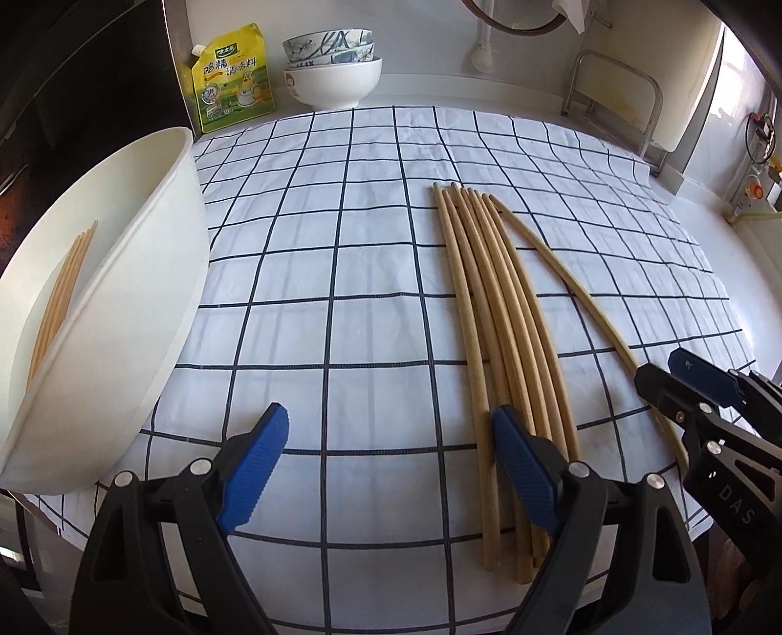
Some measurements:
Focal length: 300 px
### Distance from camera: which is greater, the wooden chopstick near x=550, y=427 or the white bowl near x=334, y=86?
The white bowl, by depth.

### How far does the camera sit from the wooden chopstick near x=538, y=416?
That's 0.116 metres.

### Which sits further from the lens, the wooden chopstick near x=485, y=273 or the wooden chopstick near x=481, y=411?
That's the wooden chopstick near x=485, y=273.

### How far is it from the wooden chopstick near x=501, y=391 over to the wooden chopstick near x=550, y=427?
The distance is about 0.029 metres.

